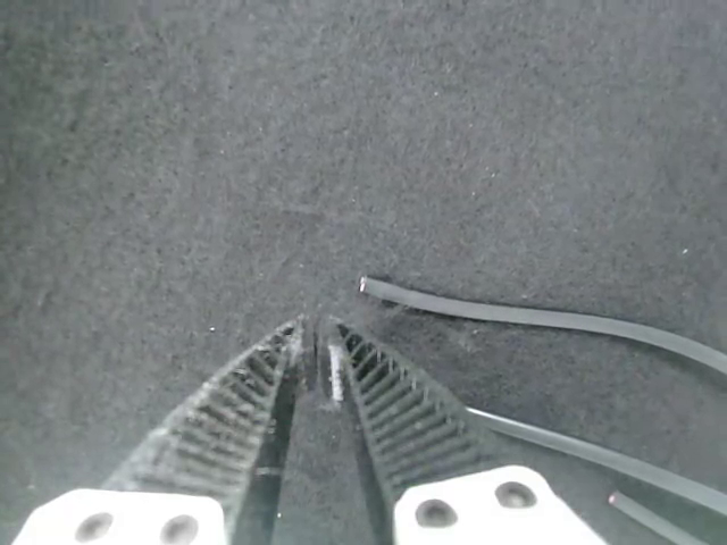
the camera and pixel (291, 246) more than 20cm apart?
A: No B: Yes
A
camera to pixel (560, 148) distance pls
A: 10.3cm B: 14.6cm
B
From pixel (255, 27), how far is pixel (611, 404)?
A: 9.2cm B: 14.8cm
B
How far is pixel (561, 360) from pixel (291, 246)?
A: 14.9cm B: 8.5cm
B
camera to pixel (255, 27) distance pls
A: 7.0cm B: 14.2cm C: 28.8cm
B
